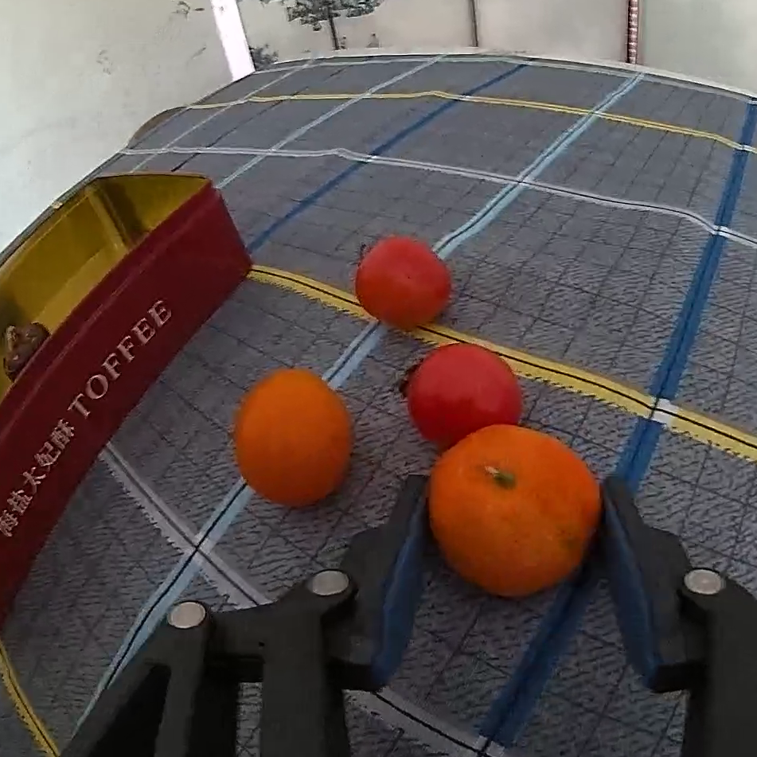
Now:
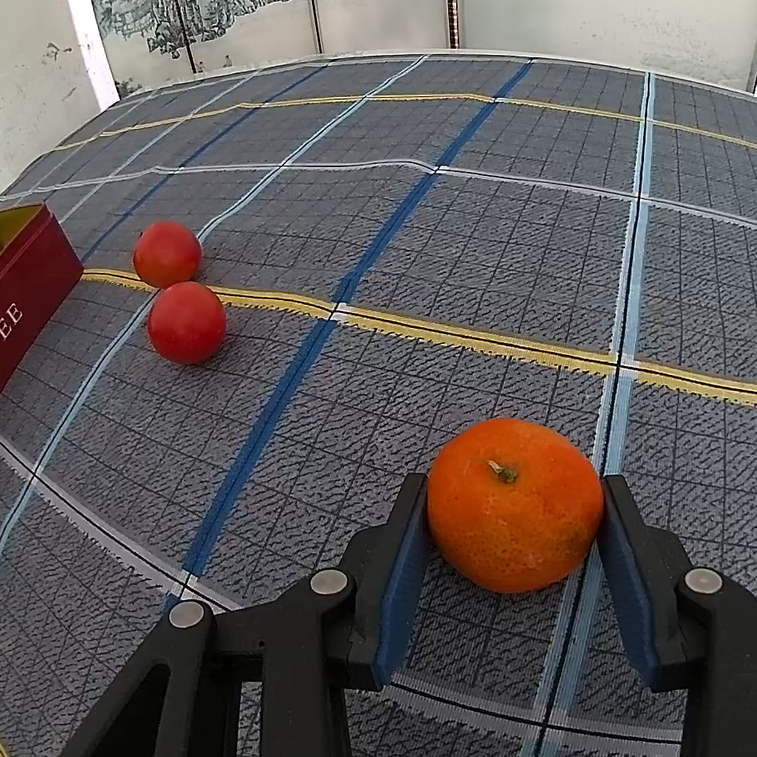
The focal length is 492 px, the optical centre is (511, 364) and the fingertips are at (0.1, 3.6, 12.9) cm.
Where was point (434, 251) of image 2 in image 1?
[751, 345]
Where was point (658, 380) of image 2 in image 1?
out of view
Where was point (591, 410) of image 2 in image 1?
out of view
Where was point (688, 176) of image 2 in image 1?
out of view
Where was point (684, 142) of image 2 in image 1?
out of view
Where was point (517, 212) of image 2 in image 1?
out of view
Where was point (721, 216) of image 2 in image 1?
out of view
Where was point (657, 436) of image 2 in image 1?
out of view
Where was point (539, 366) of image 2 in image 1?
out of view
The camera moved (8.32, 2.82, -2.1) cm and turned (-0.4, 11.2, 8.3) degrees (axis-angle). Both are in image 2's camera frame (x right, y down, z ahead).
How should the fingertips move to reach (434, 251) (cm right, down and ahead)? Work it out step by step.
Match in image 1: (751, 345)
Lens distortion: too large to triangulate
Depth ≈ 19.7 cm
Right of the camera ≈ -3.2 cm
Down from the camera ≈ -4.7 cm
Offset = (right, down, depth) − fingertips = (-3.2, -4.7, 19.7) − (0.1, 3.6, 12.9) = (-3.3, -8.3, 6.8) cm
Between the fingers? no
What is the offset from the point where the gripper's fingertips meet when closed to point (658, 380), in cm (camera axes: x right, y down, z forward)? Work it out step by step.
Match in image 1: out of view, so can't triangulate
Depth ≈ 15.5 cm
Right of the camera ≈ 4.8 cm
Down from the camera ≈ 0.5 cm
Offset = (right, down, depth) − fingertips = (4.8, 0.5, 15.5) − (0.1, 3.6, 12.9) = (4.7, -3.1, 2.6) cm
Between the fingers? no
